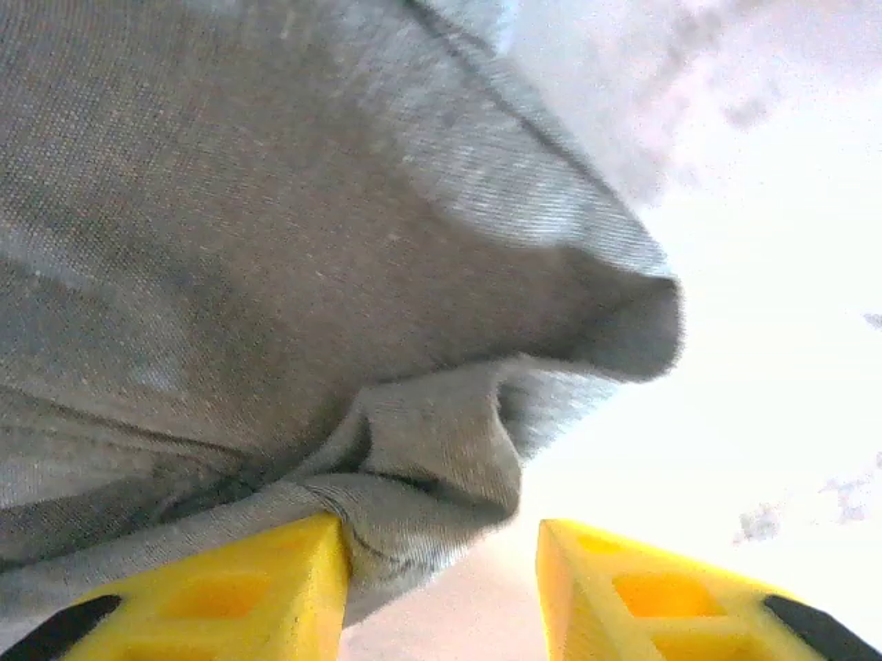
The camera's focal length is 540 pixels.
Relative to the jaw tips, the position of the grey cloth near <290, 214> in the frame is higher.
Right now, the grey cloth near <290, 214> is 6.0 centimeters from the gripper tips.
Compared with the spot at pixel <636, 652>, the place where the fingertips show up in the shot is higher.
